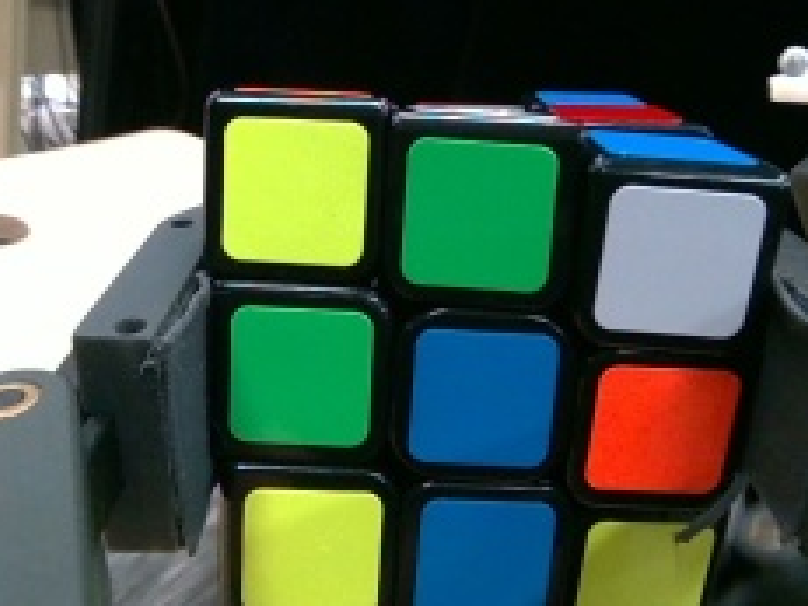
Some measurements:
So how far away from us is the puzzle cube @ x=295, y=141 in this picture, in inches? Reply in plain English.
Looking through the camera, the puzzle cube @ x=295, y=141 is about 3.2 in away.

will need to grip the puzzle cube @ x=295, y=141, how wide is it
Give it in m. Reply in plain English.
From the image, the width of the puzzle cube @ x=295, y=141 is estimated at 0.019 m.

